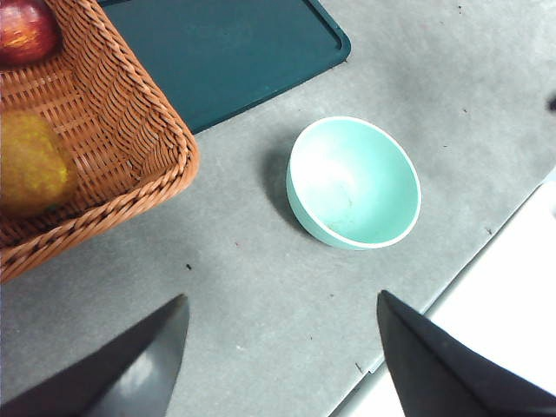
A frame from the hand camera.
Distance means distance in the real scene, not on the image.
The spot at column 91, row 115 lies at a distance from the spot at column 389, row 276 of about 0.290 m.
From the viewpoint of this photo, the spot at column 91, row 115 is 0.316 m away.
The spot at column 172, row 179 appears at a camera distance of 0.261 m.
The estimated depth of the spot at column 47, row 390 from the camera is 0.073 m.
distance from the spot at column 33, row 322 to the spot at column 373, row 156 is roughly 0.298 m
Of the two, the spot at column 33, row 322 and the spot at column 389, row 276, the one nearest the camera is the spot at column 33, row 322.
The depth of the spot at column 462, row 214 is 0.426 m.
